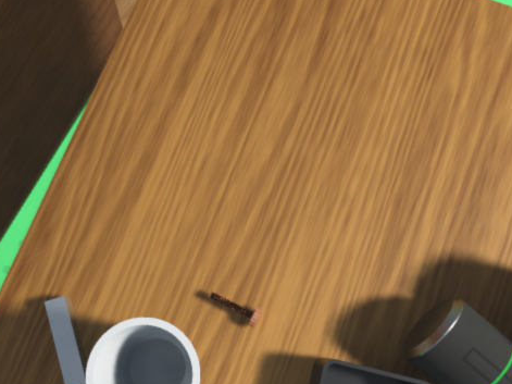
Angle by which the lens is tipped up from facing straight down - 16 deg
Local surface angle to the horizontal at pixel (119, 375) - 84 deg
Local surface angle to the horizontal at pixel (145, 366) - 0 deg
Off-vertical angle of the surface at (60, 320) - 90 deg
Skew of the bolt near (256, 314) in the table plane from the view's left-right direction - 26 deg
